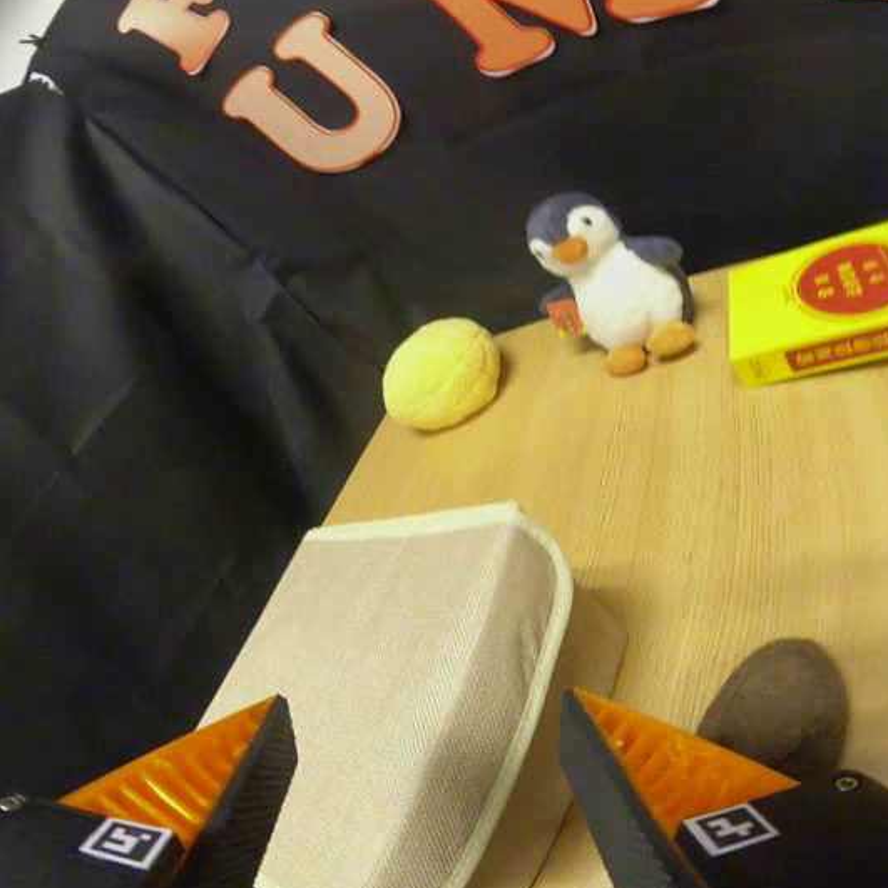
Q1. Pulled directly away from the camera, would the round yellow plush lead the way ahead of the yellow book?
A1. yes

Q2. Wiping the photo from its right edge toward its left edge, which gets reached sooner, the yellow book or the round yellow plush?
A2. the yellow book

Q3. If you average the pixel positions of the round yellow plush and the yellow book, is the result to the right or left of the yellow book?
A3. left

